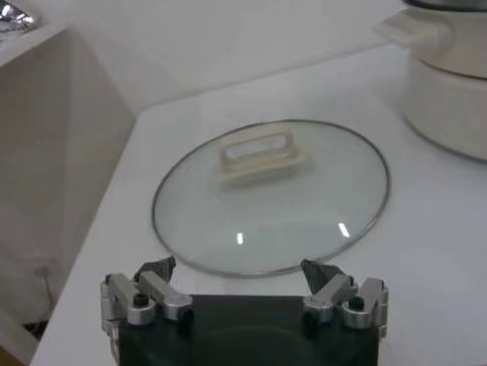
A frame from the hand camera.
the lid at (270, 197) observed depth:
37.3 centimetres
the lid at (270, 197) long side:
27.0 centimetres
